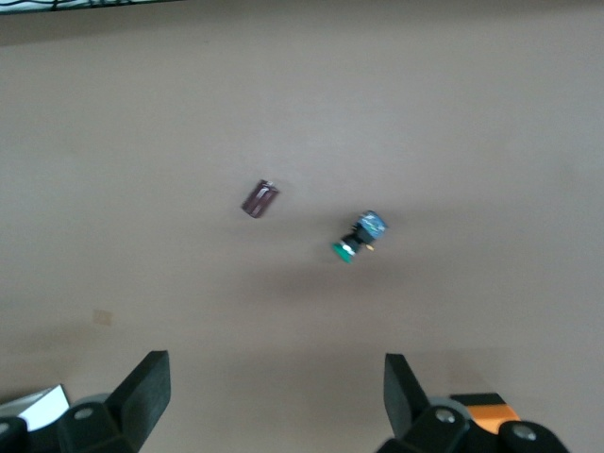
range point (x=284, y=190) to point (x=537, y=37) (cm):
40.7
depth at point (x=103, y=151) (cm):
54.2
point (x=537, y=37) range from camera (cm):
49.5
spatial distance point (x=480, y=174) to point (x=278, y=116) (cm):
30.2
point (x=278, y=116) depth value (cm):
52.4
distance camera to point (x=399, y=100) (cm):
51.4
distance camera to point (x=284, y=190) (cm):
53.8
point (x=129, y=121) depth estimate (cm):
53.4
